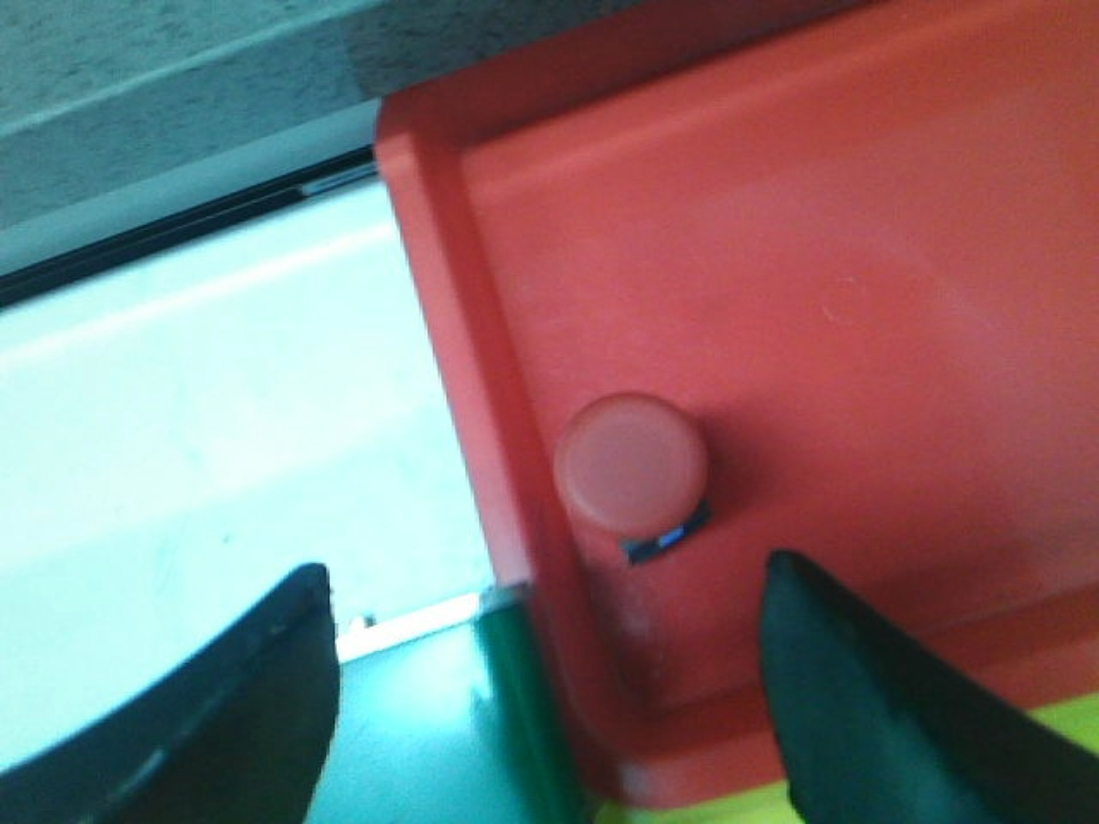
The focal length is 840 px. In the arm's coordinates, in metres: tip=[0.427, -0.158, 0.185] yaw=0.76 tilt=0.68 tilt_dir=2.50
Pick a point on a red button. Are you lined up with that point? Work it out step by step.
Red button: at (631, 454)
Where the gripper would land if lowered vertically: (634, 646)
Offset right in the picture ≈ 0.006 m
Offset up in the picture ≈ 0.043 m
Picture right, in the arm's axes = (cos(yaw), sin(yaw)) = (cos(0.76), sin(0.76)) = (0.725, 0.689)
Picture up, in the arm's axes = (-sin(yaw), cos(yaw)) = (-0.689, 0.725)
Move = offset right × picture right + offset up × picture up = 0.006 × (0.725, 0.689) + 0.043 × (-0.689, 0.725) = (-0.025, 0.035) m
Goal = tip + move = (0.427, -0.158) + (-0.025, 0.035) = (0.402, -0.123) m
Length of the move = √((-0.025)² + 0.035²) = 0.043 m
Lined up (within 0.02 m)? 0.043 ≥ 0.02, so no
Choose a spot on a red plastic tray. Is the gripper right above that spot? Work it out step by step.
Red plastic tray: at (818, 236)
Where the gripper would land if lowered vertically: (634, 646)
Offset right in the picture ≈ 0.069 m
Offset up in the picture ≈ 0.134 m
Picture right, in the arm's axes = (cos(yaw), sin(yaw)) = (cos(0.76), sin(0.76)) = (0.725, 0.689)
Picture up, in the arm's axes = (-sin(yaw), cos(yaw)) = (-0.689, 0.725)
Move = offset right × picture right + offset up × picture up = 0.069 × (0.725, 0.689) + 0.134 × (-0.689, 0.725) = (-0.042, 0.145) m
Goal = tip + move = (0.427, -0.158) + (-0.042, 0.145) = (0.385, -0.013) m
Length of the move = √((-0.042)² + 0.145²) = 0.151 m
Lined up (within 0.02 m)? 0.151 ≥ 0.02, so no
